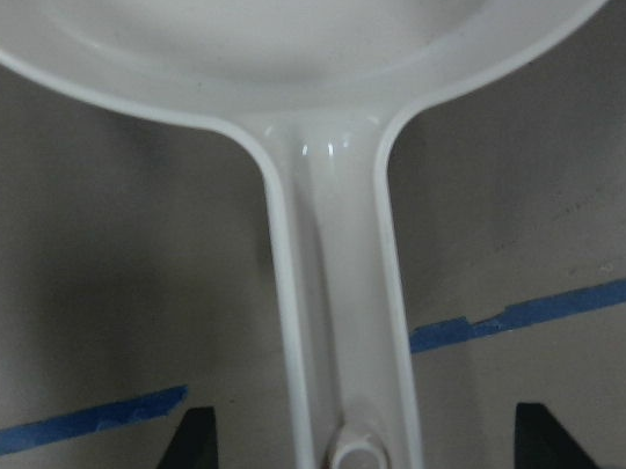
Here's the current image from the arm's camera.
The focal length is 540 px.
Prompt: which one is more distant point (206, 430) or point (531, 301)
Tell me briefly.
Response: Point (531, 301) is more distant.

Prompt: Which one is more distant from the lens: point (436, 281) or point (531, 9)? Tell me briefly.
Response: That's point (436, 281).

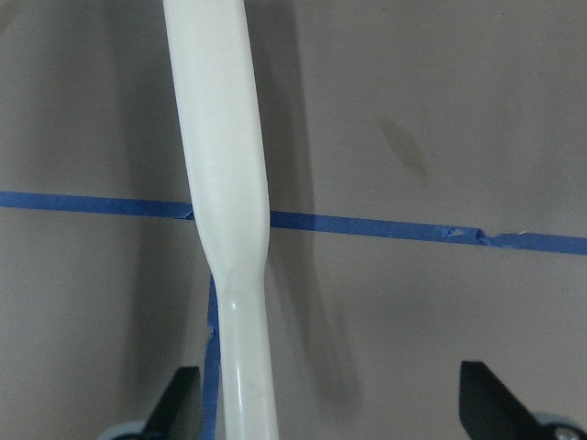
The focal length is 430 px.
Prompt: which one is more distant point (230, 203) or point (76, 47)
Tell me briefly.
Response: Point (76, 47) is more distant.

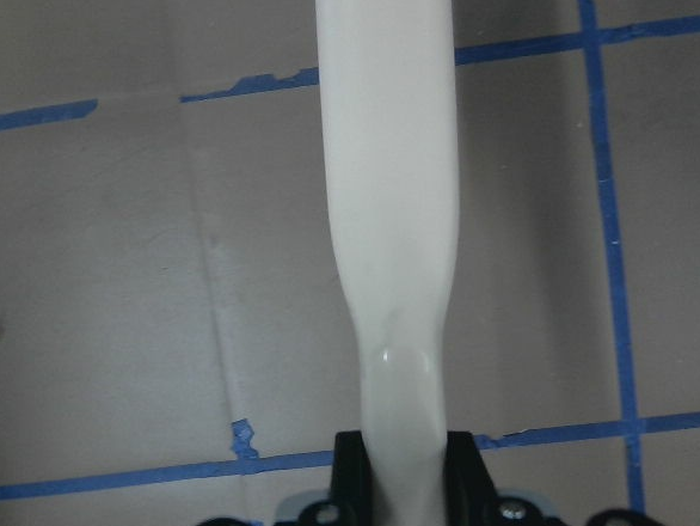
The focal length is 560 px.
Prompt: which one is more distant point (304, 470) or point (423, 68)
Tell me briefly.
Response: Point (304, 470) is more distant.

